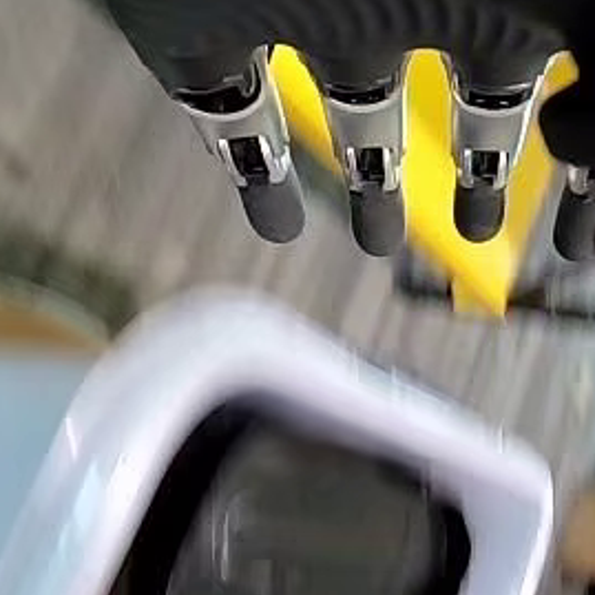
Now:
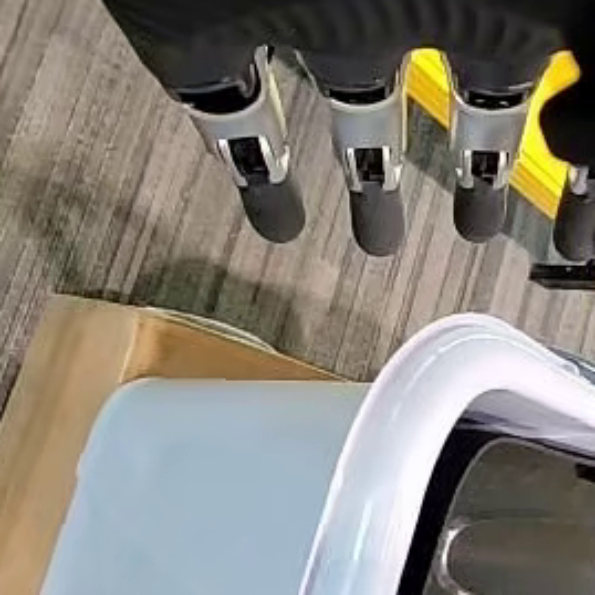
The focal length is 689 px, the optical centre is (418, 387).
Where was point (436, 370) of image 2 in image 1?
[169, 369]
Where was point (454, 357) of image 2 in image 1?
[191, 357]
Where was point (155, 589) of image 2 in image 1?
out of view
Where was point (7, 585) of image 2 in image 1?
out of view
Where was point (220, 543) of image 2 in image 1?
out of view
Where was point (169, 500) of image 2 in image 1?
out of view
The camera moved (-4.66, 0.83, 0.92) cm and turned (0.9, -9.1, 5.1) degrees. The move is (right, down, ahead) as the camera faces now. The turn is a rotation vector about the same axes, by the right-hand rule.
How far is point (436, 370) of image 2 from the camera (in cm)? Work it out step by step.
In image 1: (169, 369)
Lens distortion: small
Corrected for the turn = (169, 369) rotated by (-0.9, 9.1, -5.1) degrees = (287, 397)
Shift in x = 287 − 436 = -149 px
Pixels from centre = 287 − 418 = -131 px
Depth = (focal length × move right − pixels from centre × move ahead) / shift = (689 × (-4.66) − (-131) × 0.92) / (-149) = (-3210.74 − (-120.52)) / (-149) = -3090.22 / (-149) = 20.7 cm
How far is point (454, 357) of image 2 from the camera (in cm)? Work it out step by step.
In image 1: (191, 357)
Lens distortion: small
Corrected for the turn = (191, 357) rotated by (-0.9, 9.1, -5.1) degrees = (306, 384)
Shift in x = 306 − 454 = -148 px
Pixels from centre = 306 − 418 = -112 px
Depth = (focal length × move right − pixels from centre × move ahead) / shift = (689 × (-4.66) − (-112) × 0.92) / (-148) = (-3210.74 − (-103.04)) / (-148) = -3107.7 / (-148) = 21.0 cm
